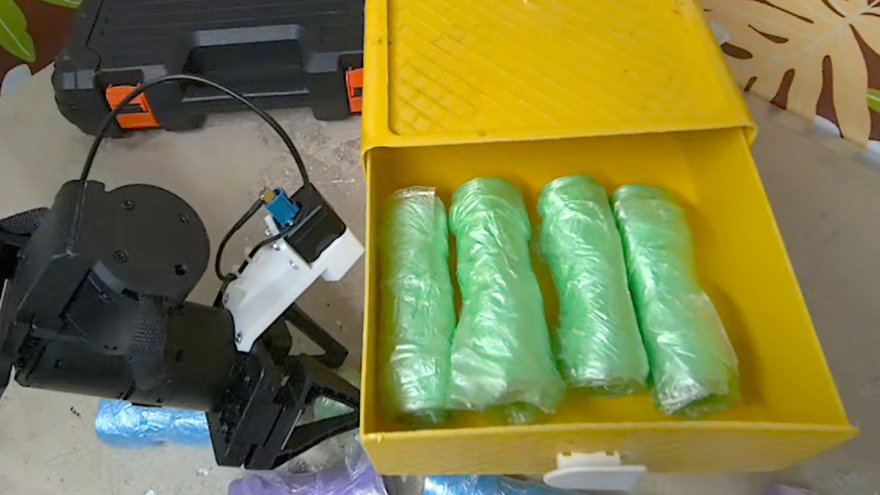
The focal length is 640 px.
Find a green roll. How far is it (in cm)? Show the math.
Pixel: (601, 357)
Endpoints: (562, 177), (609, 394)
Span in the image = sqrt((609 - 562)^2 + (394 - 177)^2) = 222 px
Actual span ≈ 10.0 cm
Depth = focal length * actual span / span in the image = 640 * 10.0 / 222 = 28.8 cm
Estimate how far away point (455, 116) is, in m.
0.323
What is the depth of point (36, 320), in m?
0.300
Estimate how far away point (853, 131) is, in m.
0.577
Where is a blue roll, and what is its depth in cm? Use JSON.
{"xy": [127, 425], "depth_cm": 44.4}
